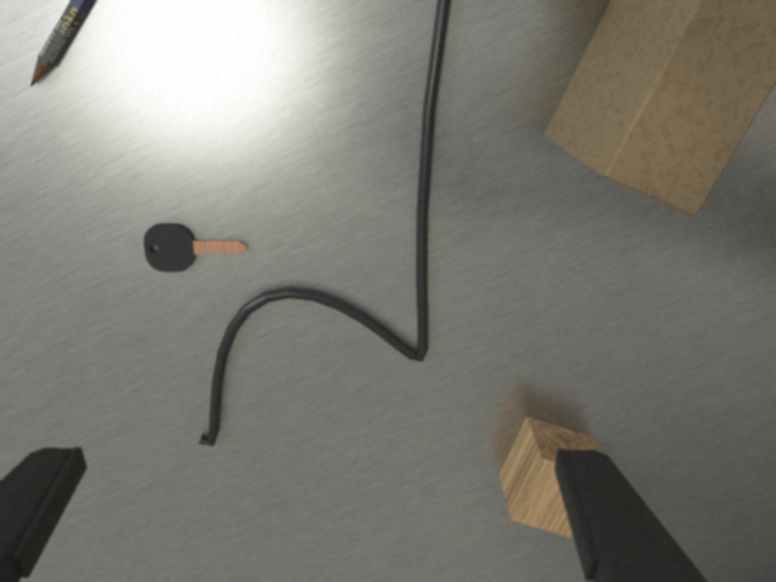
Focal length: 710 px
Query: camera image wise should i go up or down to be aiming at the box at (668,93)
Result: Up.
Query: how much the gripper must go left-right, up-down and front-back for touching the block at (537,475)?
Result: 0.079 m right, 0.169 m down and 0.172 m forward.
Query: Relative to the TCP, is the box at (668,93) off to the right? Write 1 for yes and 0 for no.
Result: 1
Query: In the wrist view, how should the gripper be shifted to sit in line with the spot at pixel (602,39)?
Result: 0.095 m right and 0.019 m up.
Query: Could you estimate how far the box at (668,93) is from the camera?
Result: 0.218 m.
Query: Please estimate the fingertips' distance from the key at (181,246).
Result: 0.247 m.
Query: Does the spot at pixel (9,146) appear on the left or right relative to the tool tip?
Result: Left.
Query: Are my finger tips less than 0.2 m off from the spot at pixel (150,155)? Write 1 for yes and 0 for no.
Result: 0
